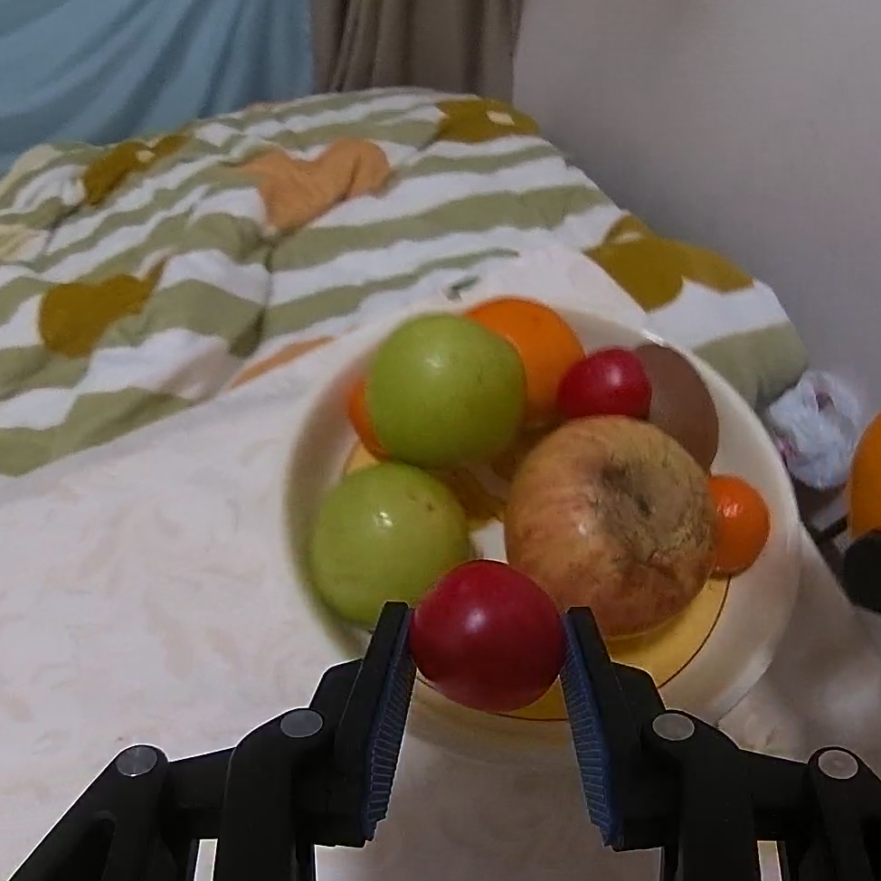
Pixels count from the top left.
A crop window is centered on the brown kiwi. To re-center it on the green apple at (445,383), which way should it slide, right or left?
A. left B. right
A
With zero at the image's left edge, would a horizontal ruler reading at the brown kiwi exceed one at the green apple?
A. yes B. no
A
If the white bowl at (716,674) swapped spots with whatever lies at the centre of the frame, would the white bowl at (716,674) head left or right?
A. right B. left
B
